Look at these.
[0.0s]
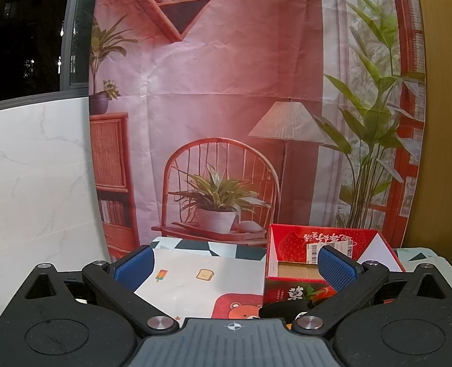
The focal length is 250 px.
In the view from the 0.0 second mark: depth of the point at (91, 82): 791mm.
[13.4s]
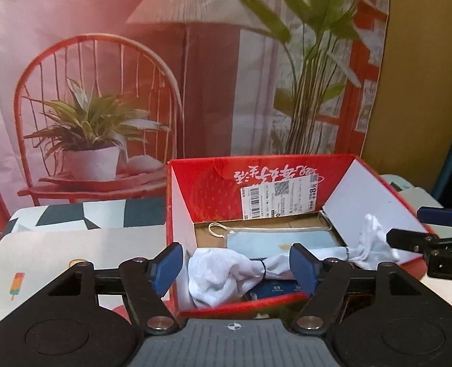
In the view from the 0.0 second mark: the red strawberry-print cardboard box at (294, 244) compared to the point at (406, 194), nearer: The red strawberry-print cardboard box at (294, 244).
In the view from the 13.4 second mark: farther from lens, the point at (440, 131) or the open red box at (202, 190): The point at (440, 131).
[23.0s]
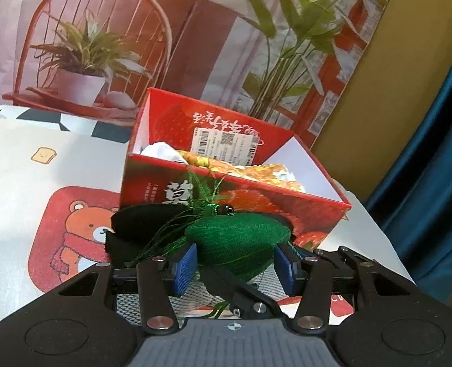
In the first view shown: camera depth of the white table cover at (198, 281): 582mm.
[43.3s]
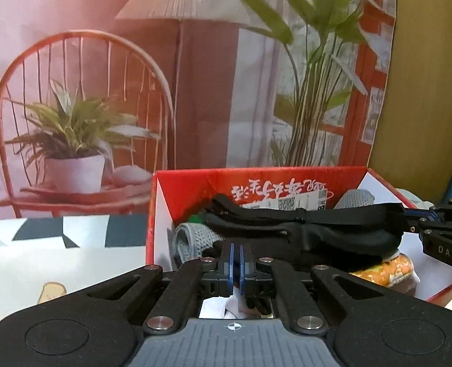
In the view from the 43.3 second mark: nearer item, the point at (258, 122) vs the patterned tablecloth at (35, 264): The patterned tablecloth at (35, 264).
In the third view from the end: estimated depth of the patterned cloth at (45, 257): 310mm.
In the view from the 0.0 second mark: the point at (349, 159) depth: 728mm.
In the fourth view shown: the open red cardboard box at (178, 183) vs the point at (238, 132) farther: The point at (238, 132).
